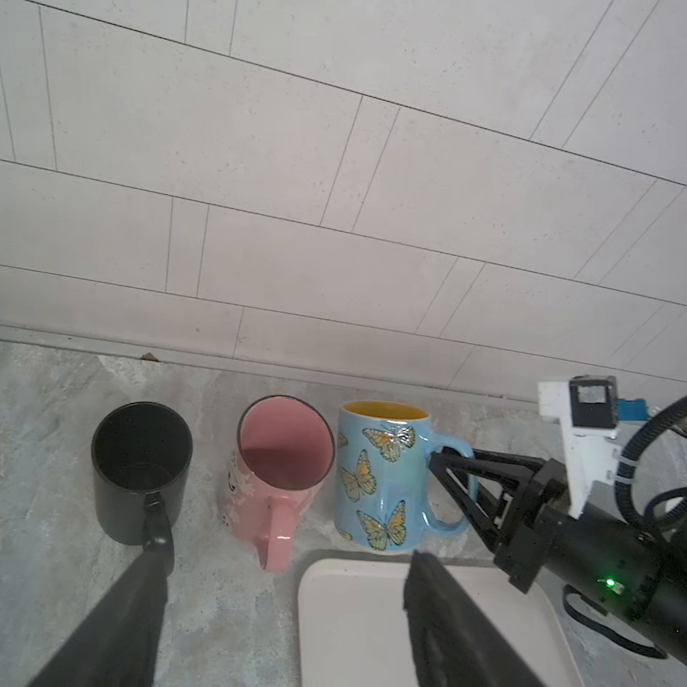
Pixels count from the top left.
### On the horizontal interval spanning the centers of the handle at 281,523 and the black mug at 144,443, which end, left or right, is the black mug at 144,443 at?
left

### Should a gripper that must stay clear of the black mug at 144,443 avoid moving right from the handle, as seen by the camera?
no

